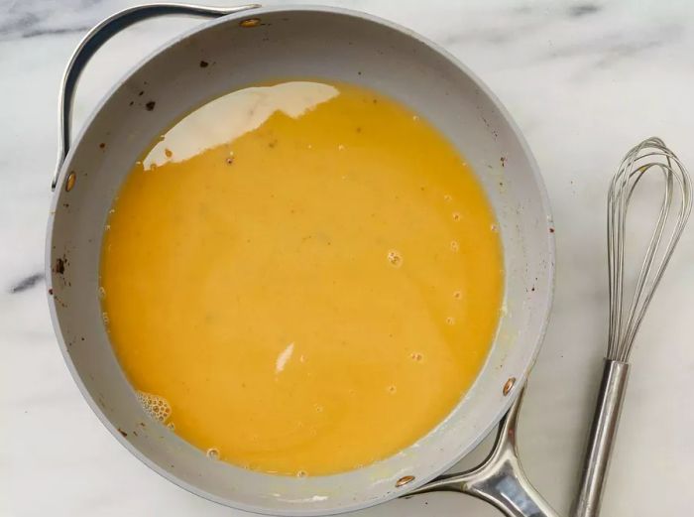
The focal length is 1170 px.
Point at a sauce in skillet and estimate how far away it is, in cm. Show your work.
Position in the image: (300, 278)
Edge pixels: (104, 296), (500, 257)
Size in pixels = sqrt((500 - 104)**2 + (296 - 257)**2) = 398 px
Physical size ~ 20.9 cm
Distance from the camera = focal length * physical size / size in pixels = 1170 * 20.9 / 398 = 61.4 cm
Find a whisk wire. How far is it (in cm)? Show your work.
Position in the image: (651, 253)
Edge pixels: (620, 360), (657, 138)
Size in pixels = sqrt((657 - 620)**2 + (360 - 138)**2) = 225 px
Physical size ~ 12.1 cm
Distance from the camera = focal length * physical size / size in pixels = 1170 * 12.1 / 225 = 62.9 cm
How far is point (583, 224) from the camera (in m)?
0.630
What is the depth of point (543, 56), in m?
0.634
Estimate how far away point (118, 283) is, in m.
0.617
